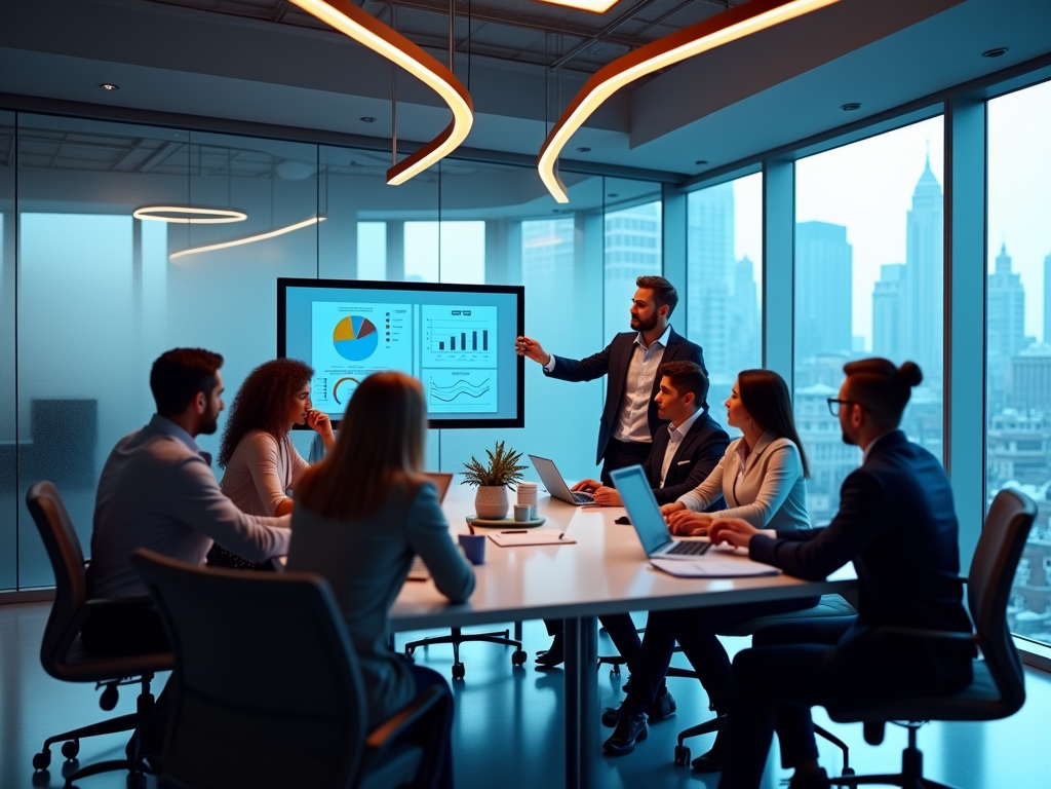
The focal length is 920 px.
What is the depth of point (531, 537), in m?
2.984
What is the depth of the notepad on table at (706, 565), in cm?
252.9
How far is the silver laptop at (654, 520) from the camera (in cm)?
270.9
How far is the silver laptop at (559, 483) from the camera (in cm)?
386.1
